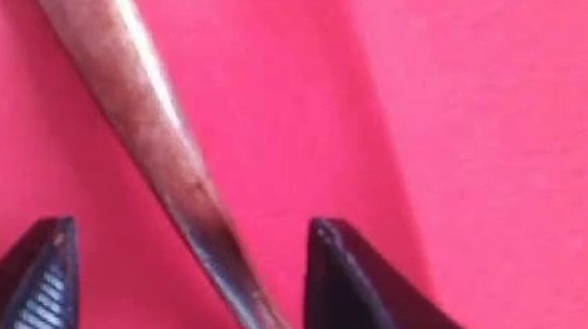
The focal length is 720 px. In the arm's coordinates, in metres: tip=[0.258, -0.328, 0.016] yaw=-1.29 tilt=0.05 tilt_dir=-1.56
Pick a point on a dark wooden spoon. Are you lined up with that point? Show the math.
Dark wooden spoon: pixel (111, 53)
Where the gripper would land: (193, 217)
Error right in the picture ≈ -0.014 m
Error up in the picture ≈ 0.031 m
Picture right, in the arm's axes = (cos(yaw), sin(yaw)) = (cos(-1.29), sin(-1.29)) = (0.277, -0.961)
Picture up, in the arm's axes = (-sin(yaw), cos(yaw)) = (0.961, 0.277)
Move = error right * picture right + error up * picture up = -0.014 * (0.277, -0.961) + 0.031 * (0.961, 0.277) = (0.026, 0.022) m
Goal = tip + move = (0.258, -0.328) + (0.026, 0.022) = (0.284, -0.306) m
Length of the move = sqrt(0.026^2 + 0.022^2) = 0.034 m
Lined up (within 0.02 m)? 0.034 >= 0.02, so no
